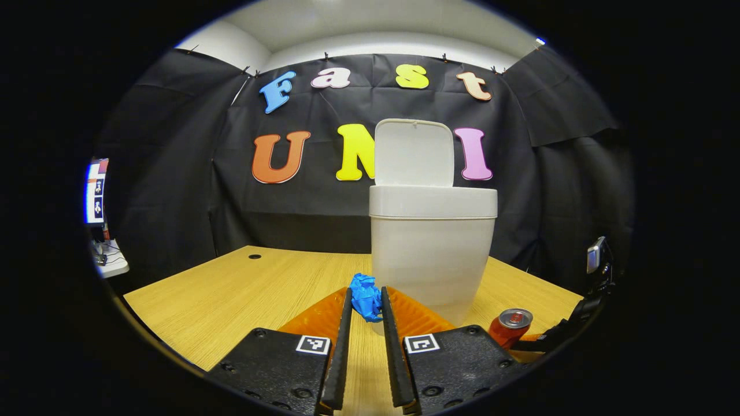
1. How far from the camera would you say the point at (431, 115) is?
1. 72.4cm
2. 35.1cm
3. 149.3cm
1
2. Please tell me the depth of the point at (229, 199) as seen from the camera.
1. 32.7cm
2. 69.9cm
2
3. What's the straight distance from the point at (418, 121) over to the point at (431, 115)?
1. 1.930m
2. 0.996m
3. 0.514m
3
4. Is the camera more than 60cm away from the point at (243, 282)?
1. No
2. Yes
1
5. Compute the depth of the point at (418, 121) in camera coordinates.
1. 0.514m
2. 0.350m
2
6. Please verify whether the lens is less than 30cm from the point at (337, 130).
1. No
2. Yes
1
